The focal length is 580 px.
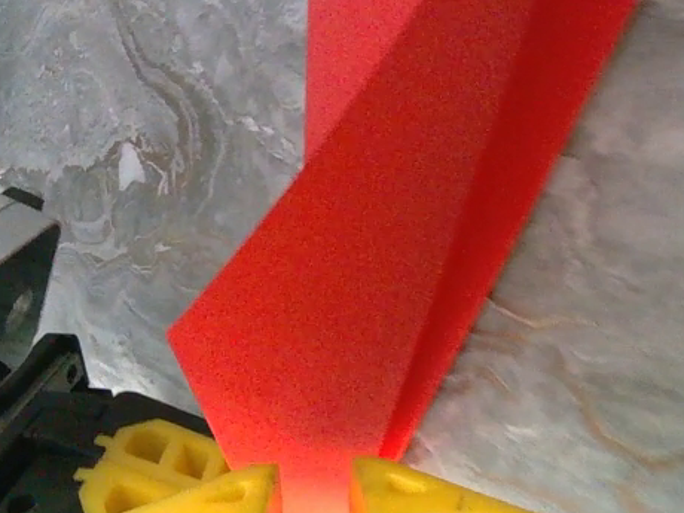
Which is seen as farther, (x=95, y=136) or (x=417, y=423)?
(x=95, y=136)

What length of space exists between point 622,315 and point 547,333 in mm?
14

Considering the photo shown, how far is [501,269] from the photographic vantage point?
4.48 inches

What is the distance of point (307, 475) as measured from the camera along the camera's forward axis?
12.7cm

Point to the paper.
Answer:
[427,208]

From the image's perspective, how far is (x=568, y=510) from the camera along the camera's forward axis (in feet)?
0.35

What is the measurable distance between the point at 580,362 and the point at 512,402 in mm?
17

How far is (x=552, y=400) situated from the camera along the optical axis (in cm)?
10.9

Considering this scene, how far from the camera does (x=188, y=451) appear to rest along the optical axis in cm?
15.0

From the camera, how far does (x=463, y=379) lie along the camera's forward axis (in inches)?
4.80

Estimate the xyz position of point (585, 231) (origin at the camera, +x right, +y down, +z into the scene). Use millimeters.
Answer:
(42, -4, 103)

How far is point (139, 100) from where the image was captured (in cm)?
21.1

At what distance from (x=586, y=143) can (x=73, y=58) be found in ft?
0.75

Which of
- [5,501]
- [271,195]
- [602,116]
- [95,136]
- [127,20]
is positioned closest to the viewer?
[602,116]

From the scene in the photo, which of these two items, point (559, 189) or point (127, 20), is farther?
point (127, 20)

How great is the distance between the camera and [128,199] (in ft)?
0.73

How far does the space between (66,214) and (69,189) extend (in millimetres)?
12

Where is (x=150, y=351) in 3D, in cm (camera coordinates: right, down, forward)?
(-7.3, 3.7, 21.8)
